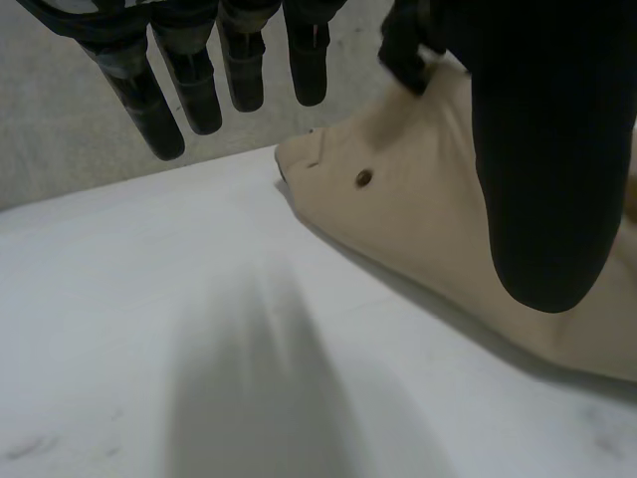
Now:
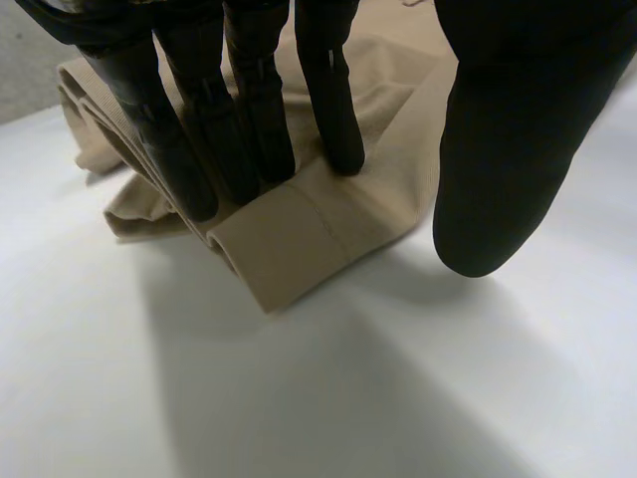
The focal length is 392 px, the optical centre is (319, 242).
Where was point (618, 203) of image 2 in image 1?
out of view
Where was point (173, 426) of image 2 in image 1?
out of view
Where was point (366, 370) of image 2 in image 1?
out of view
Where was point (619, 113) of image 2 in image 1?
out of view
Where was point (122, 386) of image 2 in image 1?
out of view
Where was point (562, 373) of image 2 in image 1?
out of view
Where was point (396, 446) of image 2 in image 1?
out of view
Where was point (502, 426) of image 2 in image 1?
out of view
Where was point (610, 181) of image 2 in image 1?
out of view
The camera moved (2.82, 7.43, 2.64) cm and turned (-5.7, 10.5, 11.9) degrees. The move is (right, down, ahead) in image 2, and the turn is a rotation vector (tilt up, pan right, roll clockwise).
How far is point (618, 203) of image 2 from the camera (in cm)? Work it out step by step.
Match in image 1: out of view, so can't triangulate
Depth by eye ≈ 27.2 cm
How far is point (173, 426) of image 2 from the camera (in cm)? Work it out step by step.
Match in image 1: out of view, so can't triangulate
Depth by eye ≈ 21.5 cm
